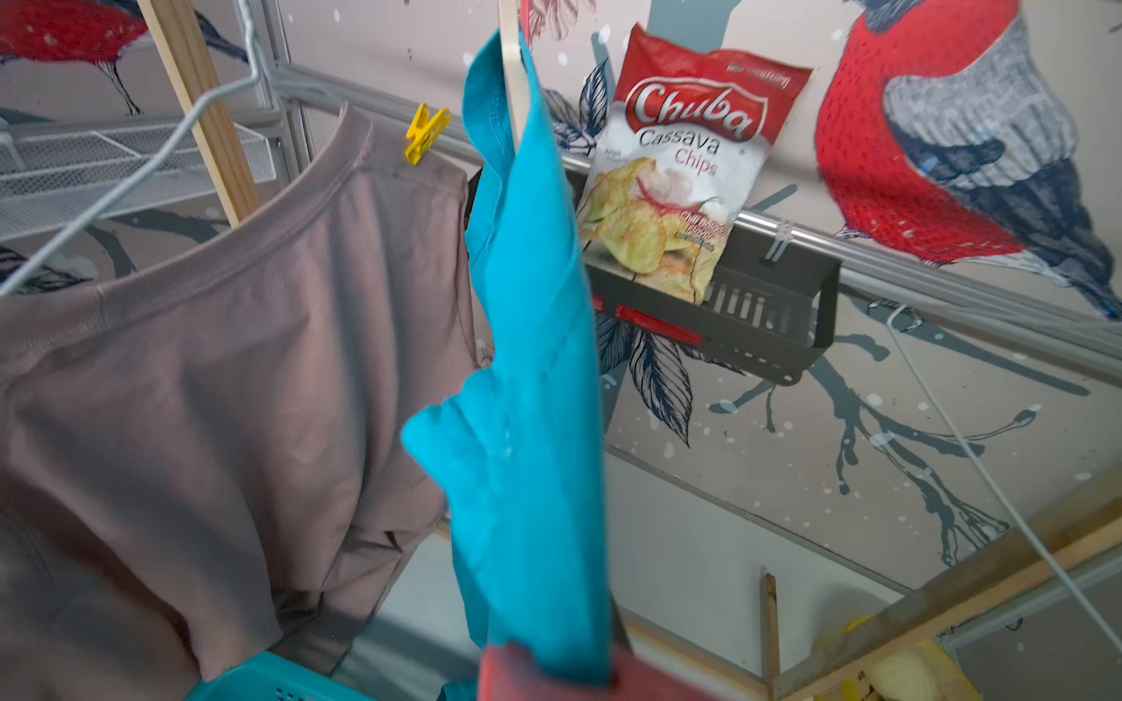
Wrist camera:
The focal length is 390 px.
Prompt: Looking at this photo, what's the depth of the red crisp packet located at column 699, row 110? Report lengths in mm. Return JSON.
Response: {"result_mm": 387}

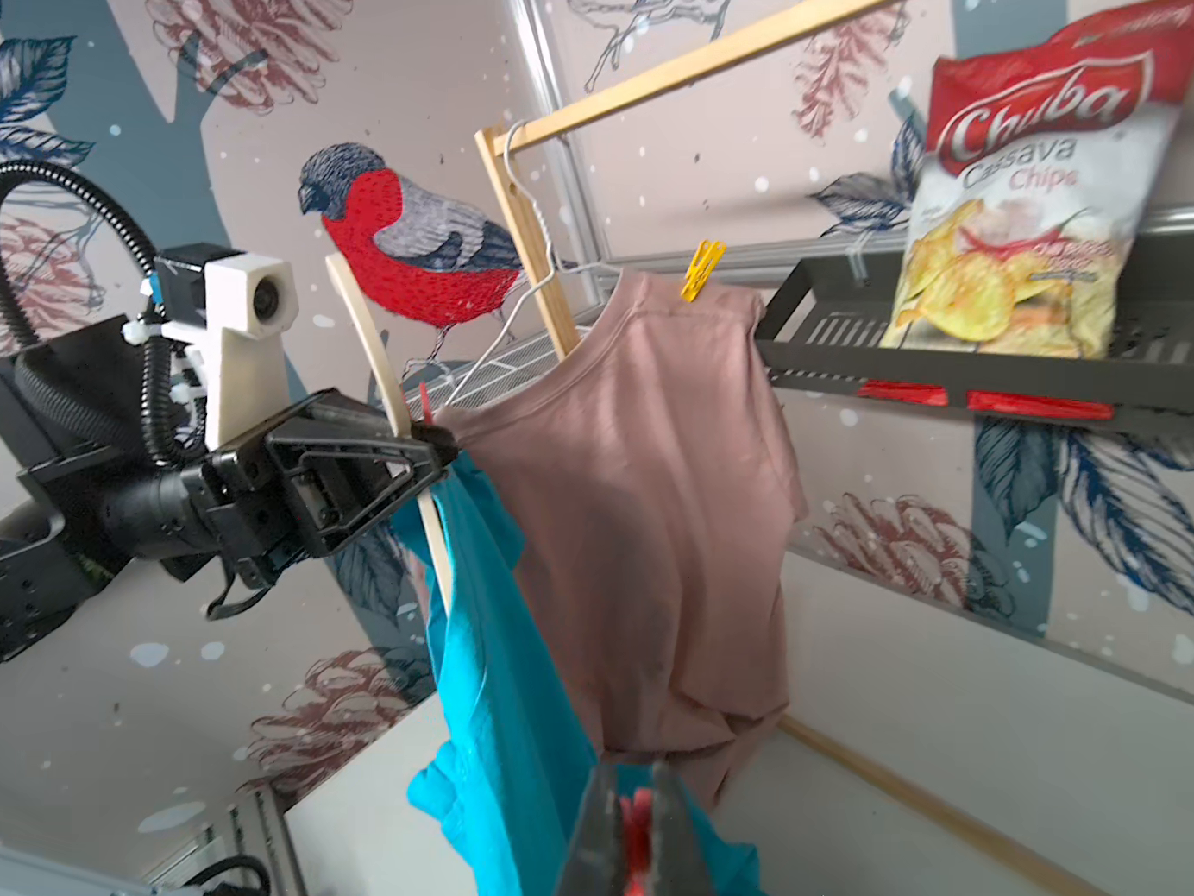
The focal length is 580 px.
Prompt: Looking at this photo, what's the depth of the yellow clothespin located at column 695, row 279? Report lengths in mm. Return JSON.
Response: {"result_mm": 531}

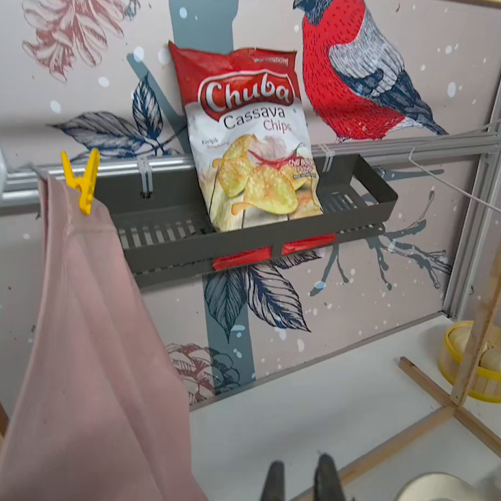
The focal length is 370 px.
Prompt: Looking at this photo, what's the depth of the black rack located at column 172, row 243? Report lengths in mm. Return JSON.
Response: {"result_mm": 392}

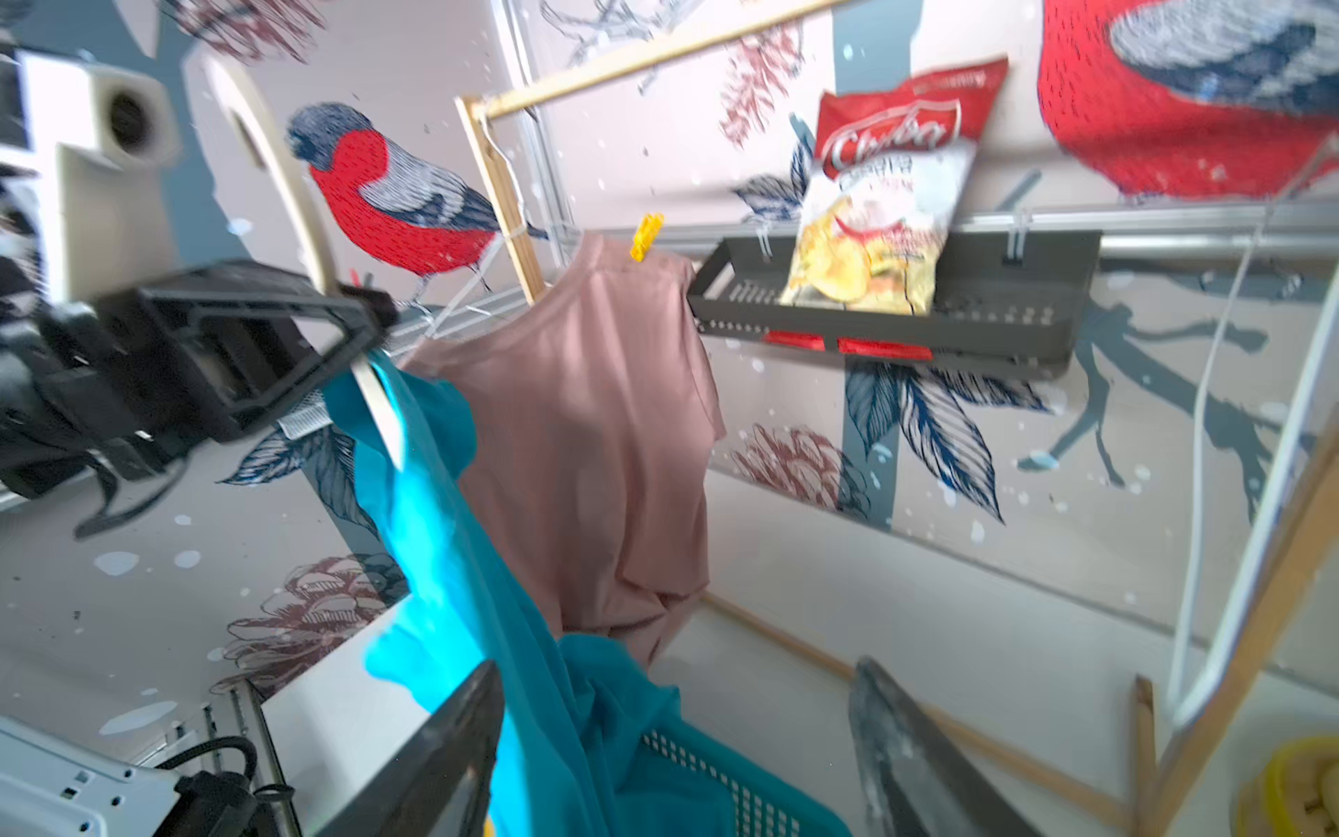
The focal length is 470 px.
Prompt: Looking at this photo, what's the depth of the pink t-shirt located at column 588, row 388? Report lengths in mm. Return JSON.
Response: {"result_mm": 543}

